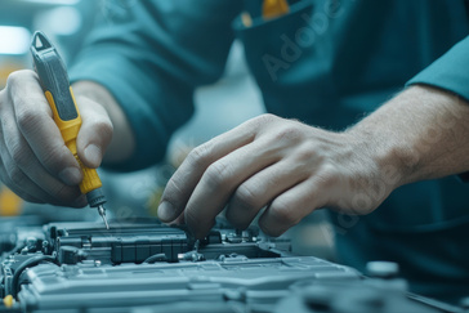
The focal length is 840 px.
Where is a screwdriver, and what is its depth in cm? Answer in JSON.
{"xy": [65, 113], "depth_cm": 69.2}
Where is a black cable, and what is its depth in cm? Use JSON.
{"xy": [27, 265], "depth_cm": 57.7}
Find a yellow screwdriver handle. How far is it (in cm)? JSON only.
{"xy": [71, 142], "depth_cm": 69.1}
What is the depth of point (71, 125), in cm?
69.1
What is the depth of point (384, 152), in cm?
62.4
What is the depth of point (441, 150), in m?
0.638
